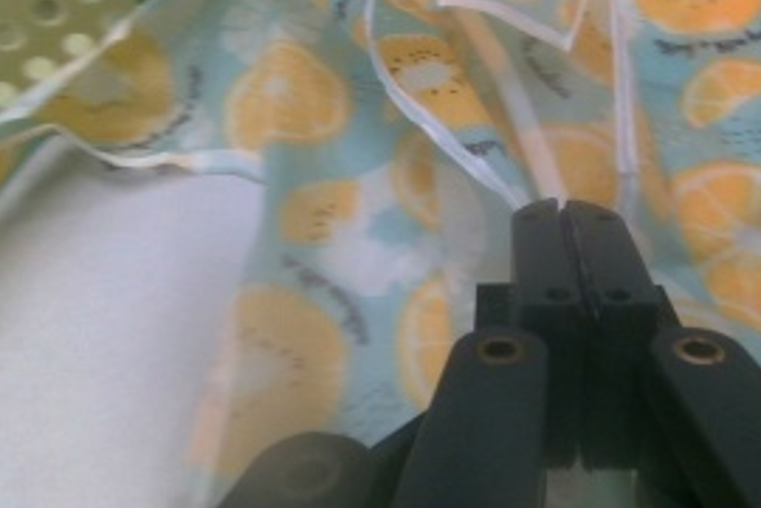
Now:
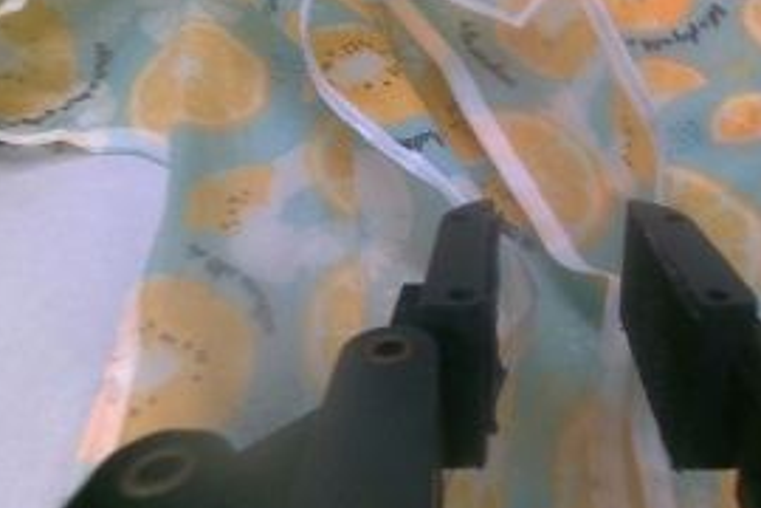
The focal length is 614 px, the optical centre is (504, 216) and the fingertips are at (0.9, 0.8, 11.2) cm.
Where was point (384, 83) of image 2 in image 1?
[450, 91]
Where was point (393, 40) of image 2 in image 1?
[458, 51]
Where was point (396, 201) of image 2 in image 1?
[469, 214]
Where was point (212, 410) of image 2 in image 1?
[310, 416]
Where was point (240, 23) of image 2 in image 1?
[320, 44]
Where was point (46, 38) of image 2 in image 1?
[145, 65]
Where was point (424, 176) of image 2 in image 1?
[488, 183]
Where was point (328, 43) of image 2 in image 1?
[395, 51]
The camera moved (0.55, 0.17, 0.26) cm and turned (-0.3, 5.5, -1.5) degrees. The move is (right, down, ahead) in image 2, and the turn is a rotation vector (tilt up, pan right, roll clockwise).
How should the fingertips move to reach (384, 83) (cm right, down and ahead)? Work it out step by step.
Same point in image 1: (450, 91)
Lens distortion: small
Without the rotation = (450, 91) rotated by (0.3, -5.5, 1.5) degrees = (393, 84)
Disparity in x = 393 - 384 = 9 px, too small to triangulate
Estimated depth: about 16.3 cm
Right of the camera = (x - centre x) * depth / focal length = (384 - 504) * 16.3 / 614 = -3.2 cm
Down from the camera = (y - centre y) * depth / focal length = (83 - 216) * 16.3 / 614 = -3.5 cm
From the fingertips = (right, down, depth) - fingertips = (-3.2, -3.5, 16.3) - (0.9, 0.8, 11.2) = (-4.1, -4.3, 5.1) cm
Between the fingers? no
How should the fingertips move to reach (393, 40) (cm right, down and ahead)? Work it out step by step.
Same point in image 1: (458, 51)
Lens distortion: small
Without the rotation = (458, 51) rotated by (0.3, -5.5, 1.5) degrees = (402, 44)
Disparity in x = 402 - 393 = 9 px, too small to triangulate
Estimated depth: about 17.5 cm
Right of the camera = (x - centre x) * depth / focal length = (393 - 504) * 17.5 / 614 = -3.2 cm
Down from the camera = (y - centre y) * depth / focal length = (40 - 216) * 17.5 / 614 = -5.0 cm
From the fingertips = (right, down, depth) - fingertips = (-3.2, -5.0, 17.5) - (0.9, 0.8, 11.2) = (-4.1, -5.8, 6.3) cm
Between the fingers? no
